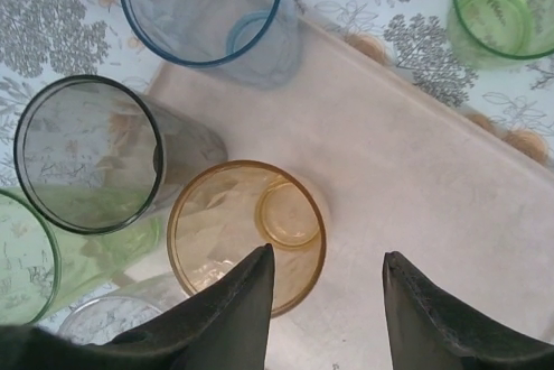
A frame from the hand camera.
With respect to the gripper tips, the lateral displacement of the tray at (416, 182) is 67 mm right.
The camera's distance to the tray comes out to 350 mm.
